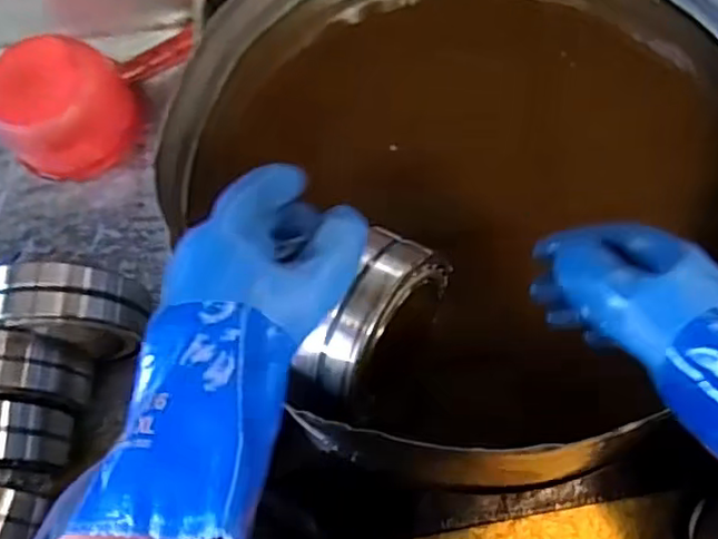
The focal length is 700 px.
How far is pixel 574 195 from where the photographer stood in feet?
2.27

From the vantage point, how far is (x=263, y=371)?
1.168 feet

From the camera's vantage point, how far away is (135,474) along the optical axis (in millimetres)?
320

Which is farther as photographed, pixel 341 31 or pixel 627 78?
pixel 341 31

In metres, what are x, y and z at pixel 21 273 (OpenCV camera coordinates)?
(-0.318, 0.008, 0.735)

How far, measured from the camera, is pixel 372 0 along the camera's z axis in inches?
30.81

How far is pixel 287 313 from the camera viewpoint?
380mm

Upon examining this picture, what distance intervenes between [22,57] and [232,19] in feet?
0.98

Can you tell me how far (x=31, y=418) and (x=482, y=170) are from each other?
0.51 metres

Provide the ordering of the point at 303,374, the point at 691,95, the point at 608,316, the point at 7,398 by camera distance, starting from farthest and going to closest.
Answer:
the point at 7,398
the point at 691,95
the point at 303,374
the point at 608,316

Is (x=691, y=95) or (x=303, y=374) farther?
(x=691, y=95)

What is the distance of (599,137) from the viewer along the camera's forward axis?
2.238 ft

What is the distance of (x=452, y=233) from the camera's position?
0.73 m

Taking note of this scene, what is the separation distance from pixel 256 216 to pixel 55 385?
0.43 m

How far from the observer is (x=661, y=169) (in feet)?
2.13

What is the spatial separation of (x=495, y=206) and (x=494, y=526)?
377 mm

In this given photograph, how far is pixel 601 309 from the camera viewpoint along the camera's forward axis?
1.223 ft

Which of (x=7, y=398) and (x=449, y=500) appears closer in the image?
(x=7, y=398)

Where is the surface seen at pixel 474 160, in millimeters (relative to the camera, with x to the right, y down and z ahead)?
(122, -111, 727)

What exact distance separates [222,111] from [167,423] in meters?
0.45

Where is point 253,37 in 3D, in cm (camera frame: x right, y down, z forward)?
(-9.6, -22.1, 72.4)

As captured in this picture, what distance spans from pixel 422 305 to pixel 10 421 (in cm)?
40.9

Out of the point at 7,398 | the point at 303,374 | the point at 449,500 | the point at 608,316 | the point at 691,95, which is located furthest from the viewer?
the point at 449,500
